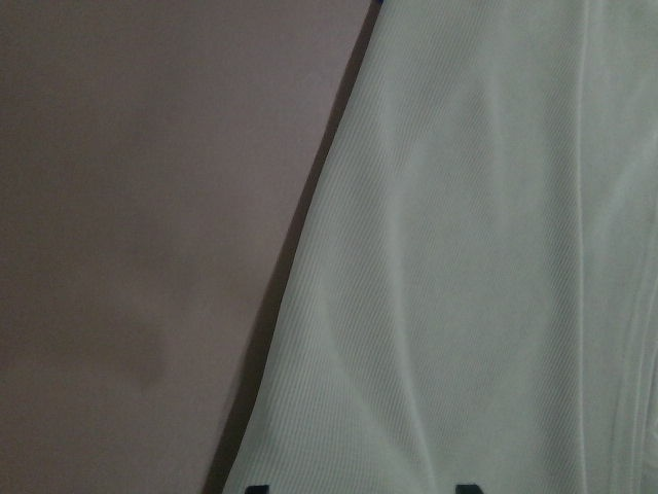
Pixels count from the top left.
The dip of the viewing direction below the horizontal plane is 61°.
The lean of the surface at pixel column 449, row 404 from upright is 83°.
